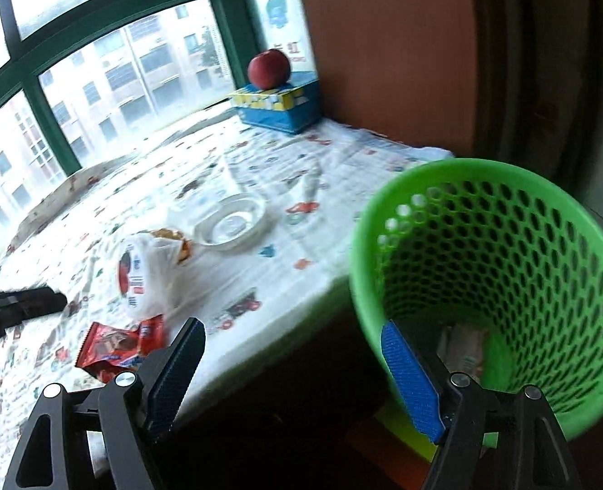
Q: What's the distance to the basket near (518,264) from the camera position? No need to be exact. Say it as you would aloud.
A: twenty-seven centimetres
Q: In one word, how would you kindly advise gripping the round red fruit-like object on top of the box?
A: Gently
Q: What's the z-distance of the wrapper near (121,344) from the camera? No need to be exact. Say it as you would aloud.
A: twenty-one centimetres
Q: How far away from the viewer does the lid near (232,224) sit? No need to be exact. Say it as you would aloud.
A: thirty-four centimetres
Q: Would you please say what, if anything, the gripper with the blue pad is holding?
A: It isn't holding anything.
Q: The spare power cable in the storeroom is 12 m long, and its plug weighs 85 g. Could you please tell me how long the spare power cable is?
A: 12 m long
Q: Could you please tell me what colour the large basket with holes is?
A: The basket is bright green.
